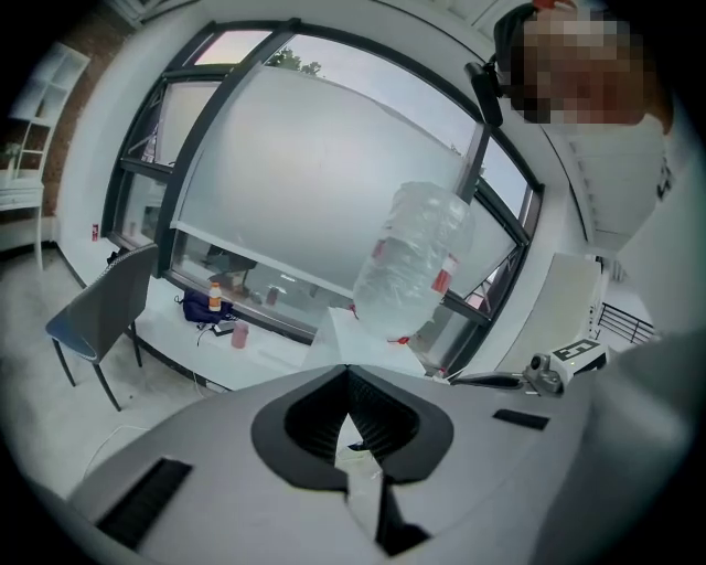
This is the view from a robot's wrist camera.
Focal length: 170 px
Question: Tell me the distance between the camera and the bottle seen at (414, 259). Measure in cm.
Answer: 38.8 cm or so.

Question: would the bottle seen at (414, 259) be more than 10 cm across
Write 1 for yes and 0 for no.
Answer: 1

